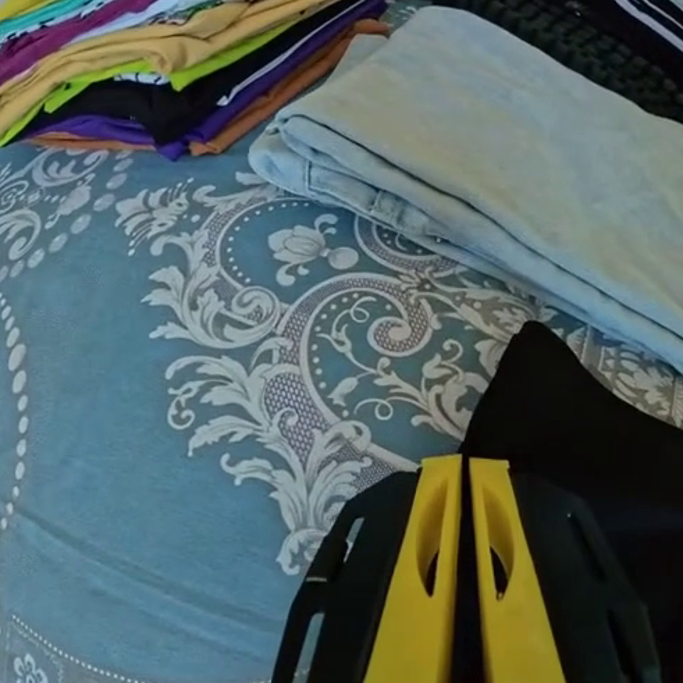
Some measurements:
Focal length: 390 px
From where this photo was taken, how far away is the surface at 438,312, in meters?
0.240 meters.
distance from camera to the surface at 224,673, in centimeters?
15.4 centimeters.
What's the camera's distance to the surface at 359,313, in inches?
9.5 inches.
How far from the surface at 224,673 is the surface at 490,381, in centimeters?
21.9 centimeters.
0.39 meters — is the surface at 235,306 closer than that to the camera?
Yep.
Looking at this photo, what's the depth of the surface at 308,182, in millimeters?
244 millimeters.
